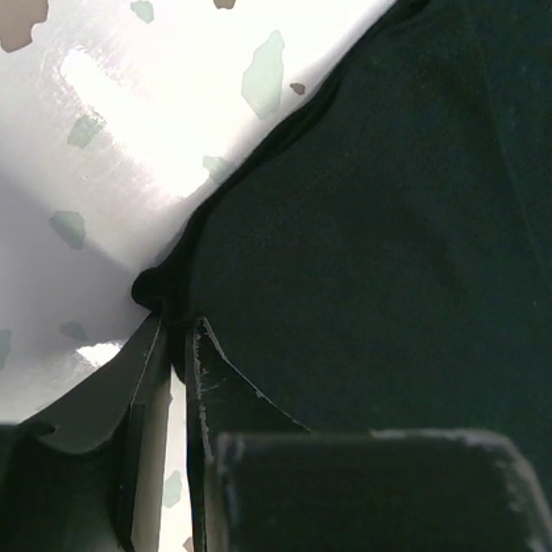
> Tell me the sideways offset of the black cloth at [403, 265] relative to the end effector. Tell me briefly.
Close to 0.079 m to the right.
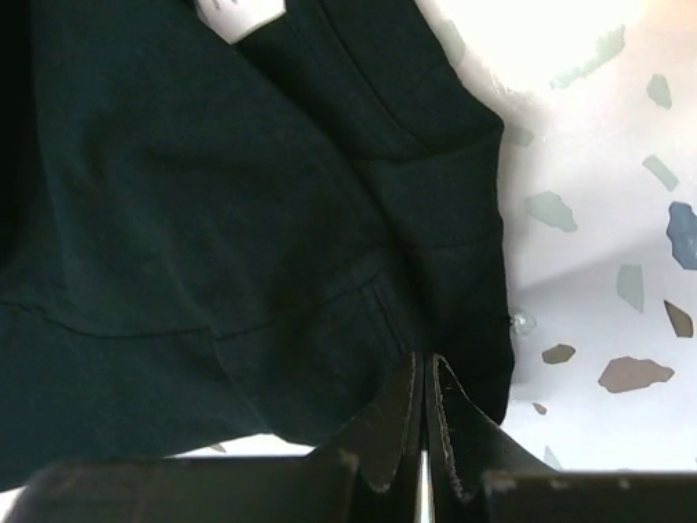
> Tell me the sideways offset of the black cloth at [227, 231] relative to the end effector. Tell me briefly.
Close to 0.061 m to the left.
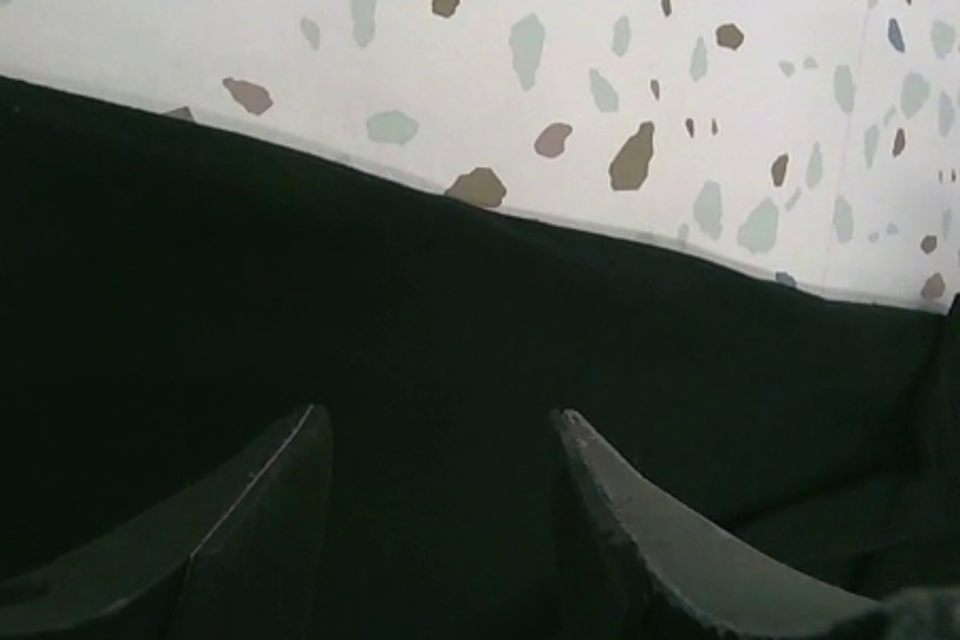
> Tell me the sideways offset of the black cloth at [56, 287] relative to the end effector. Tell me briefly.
Close to 0.072 m to the left.
